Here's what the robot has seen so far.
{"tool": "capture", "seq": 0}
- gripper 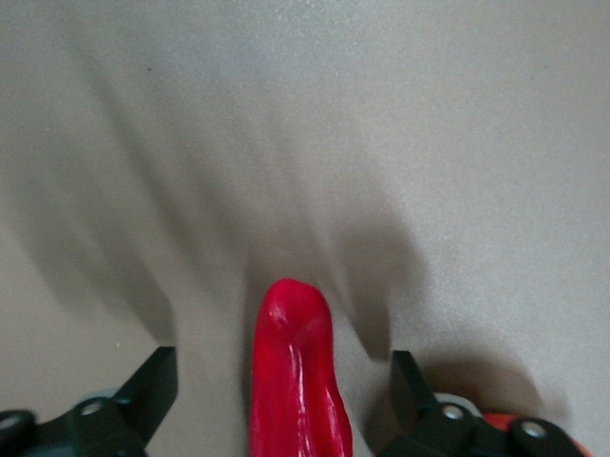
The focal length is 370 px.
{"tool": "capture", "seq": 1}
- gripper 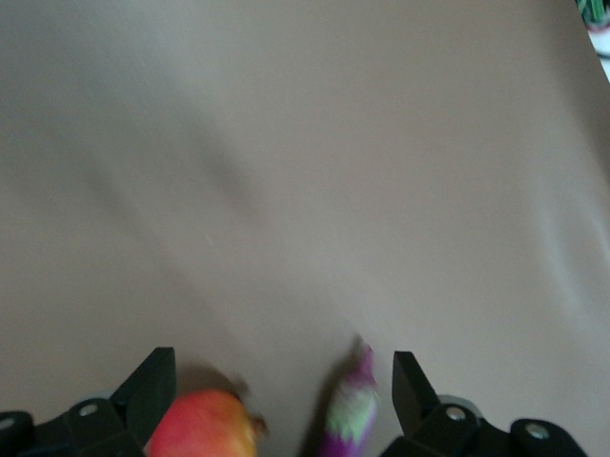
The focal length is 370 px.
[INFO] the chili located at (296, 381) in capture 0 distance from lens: 134 mm
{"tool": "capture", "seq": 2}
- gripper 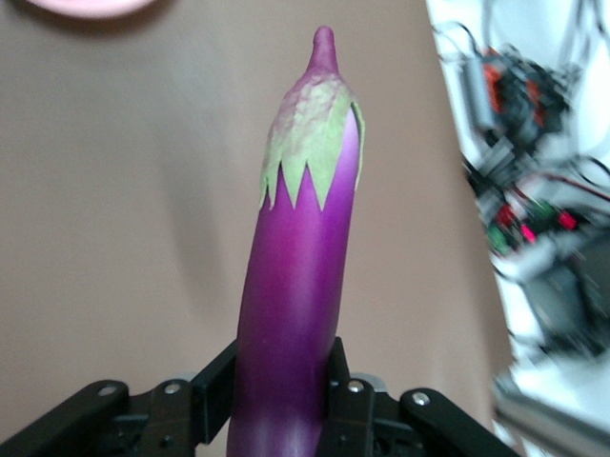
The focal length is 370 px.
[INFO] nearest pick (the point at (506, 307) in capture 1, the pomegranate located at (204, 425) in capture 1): The pomegranate located at (204, 425) in capture 1
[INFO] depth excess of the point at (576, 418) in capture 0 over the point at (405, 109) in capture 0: 27 mm
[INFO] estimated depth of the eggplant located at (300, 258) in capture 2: 129 mm
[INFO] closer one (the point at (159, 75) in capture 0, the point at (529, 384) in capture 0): The point at (159, 75) in capture 0
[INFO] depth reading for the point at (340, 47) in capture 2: 446 mm
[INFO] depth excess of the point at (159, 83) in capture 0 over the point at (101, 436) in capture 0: 40 mm
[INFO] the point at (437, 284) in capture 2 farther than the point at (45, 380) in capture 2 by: 101 mm
